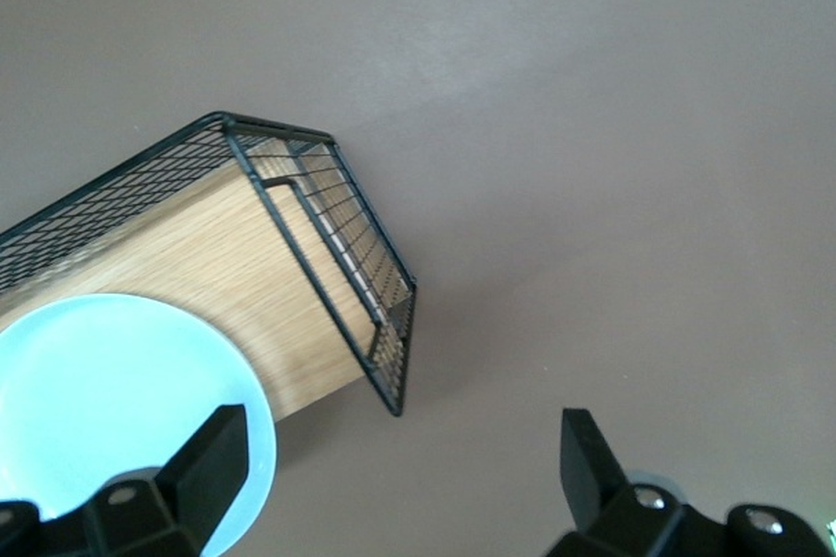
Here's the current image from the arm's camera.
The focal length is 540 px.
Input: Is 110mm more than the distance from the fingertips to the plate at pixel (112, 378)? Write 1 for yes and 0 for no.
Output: 0
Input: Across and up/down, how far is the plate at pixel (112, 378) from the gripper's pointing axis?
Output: left 193mm, down 52mm
